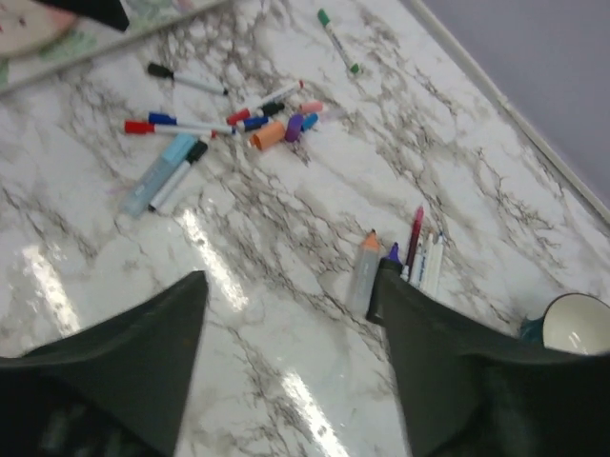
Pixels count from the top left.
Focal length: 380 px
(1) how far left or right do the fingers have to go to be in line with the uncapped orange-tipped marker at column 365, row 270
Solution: Right by 7.2 cm.
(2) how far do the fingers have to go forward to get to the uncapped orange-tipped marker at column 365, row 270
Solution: 15.5 cm.
